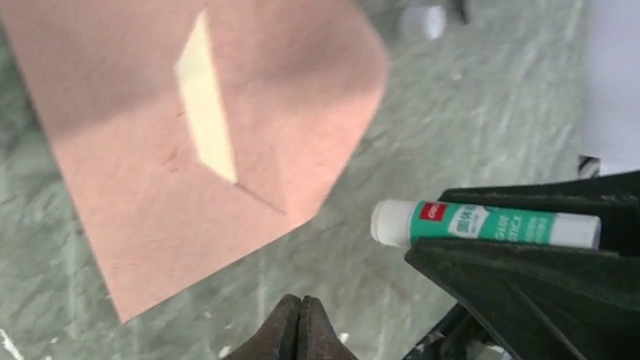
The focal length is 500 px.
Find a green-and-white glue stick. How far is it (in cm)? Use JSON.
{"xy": [407, 220], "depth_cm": 18.1}
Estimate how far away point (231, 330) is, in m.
0.292
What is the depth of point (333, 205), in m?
0.325
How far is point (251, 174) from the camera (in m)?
0.270
